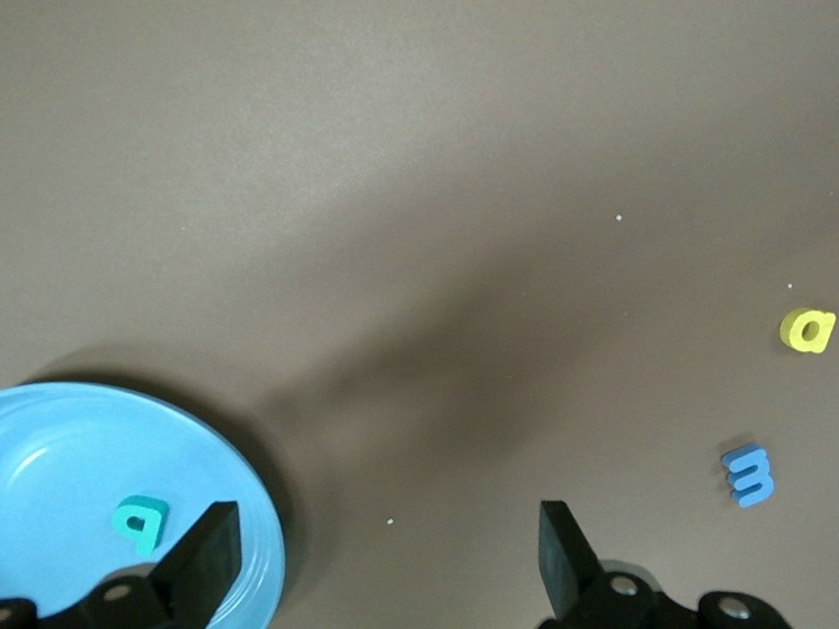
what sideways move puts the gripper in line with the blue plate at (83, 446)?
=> left by 17.0 cm
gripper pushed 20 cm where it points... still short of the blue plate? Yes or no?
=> no
